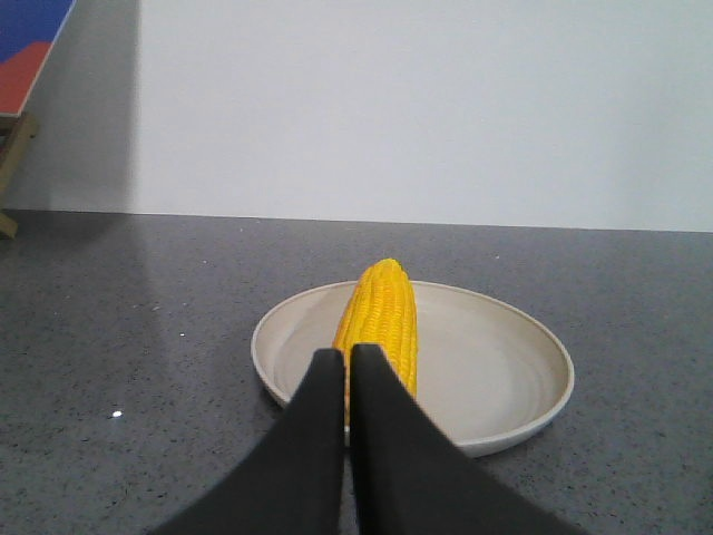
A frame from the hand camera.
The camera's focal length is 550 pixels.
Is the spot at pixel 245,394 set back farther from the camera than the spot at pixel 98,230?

Nope.

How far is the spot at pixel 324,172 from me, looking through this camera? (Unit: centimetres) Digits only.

67.5

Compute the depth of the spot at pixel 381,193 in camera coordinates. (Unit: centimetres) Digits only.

68.4

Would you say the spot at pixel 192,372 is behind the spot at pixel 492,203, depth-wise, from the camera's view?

Nope.

